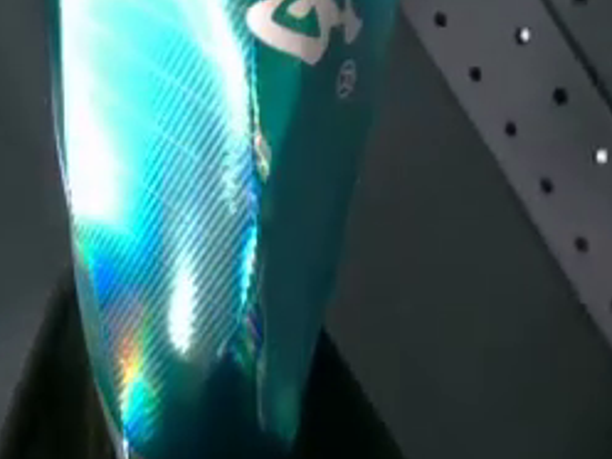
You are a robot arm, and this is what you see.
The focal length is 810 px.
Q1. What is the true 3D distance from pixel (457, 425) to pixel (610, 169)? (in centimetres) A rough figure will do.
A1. Roughly 10 centimetres.

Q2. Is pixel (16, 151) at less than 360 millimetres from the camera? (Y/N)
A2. Y.

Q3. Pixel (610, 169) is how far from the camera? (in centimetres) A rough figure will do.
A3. Roughly 31 centimetres.

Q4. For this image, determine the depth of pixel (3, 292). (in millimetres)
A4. Roughly 237 millimetres.

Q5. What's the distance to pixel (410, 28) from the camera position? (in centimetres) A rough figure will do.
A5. Roughly 35 centimetres.

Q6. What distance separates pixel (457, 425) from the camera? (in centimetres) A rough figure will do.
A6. Roughly 30 centimetres.

